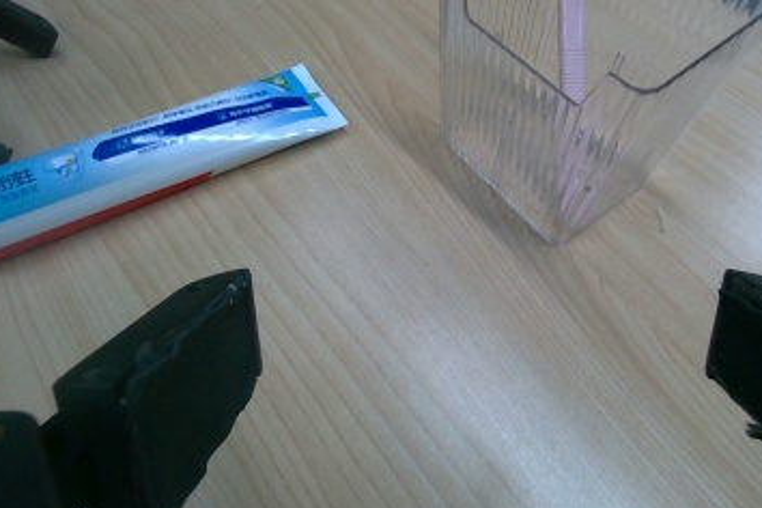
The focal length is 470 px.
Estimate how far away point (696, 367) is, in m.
0.214
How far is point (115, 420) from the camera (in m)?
0.053
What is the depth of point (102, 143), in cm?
22.2
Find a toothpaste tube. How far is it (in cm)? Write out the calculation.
Position in the image: (65, 188)
Edges: (140, 121), (167, 194)
Apparent span = sqrt((167 - 140)^2 + (194 - 121)^2) = 78 px
True span ≈ 3.8 cm
Depth = focal length * true span / apparent span = 470 * 3.8 / 78 = 22.9 cm
